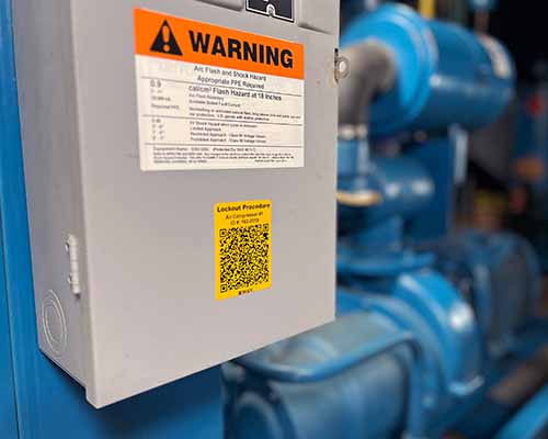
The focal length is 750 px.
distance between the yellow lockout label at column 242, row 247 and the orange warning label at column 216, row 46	17.4 cm
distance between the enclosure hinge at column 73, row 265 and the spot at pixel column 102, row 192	6.1 cm
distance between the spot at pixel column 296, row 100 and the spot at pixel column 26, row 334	31.7 cm
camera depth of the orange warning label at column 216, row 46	62.6 cm
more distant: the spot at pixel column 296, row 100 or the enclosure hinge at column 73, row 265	The spot at pixel column 296, row 100
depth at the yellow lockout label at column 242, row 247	66.7 cm
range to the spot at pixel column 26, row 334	65.6 cm
